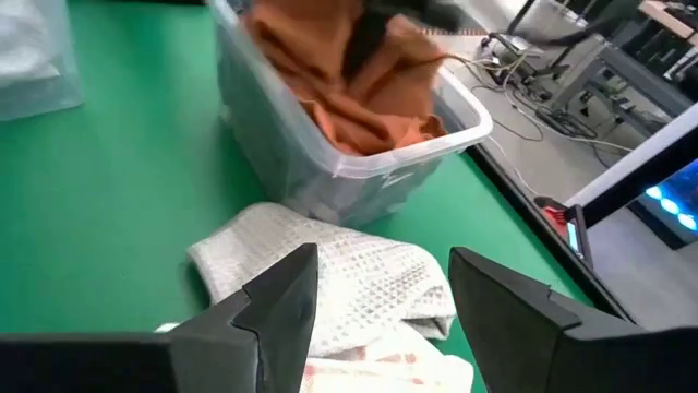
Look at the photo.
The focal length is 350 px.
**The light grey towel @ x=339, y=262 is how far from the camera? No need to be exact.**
272 mm or so.

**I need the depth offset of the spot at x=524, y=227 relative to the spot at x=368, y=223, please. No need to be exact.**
The spot at x=524, y=227 is 90 mm farther back.

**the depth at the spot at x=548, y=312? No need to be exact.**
Somewhere near 64 mm.

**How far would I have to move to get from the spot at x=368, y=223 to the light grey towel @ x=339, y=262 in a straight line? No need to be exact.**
124 mm

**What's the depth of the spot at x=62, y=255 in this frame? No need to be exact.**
I'd estimate 273 mm.

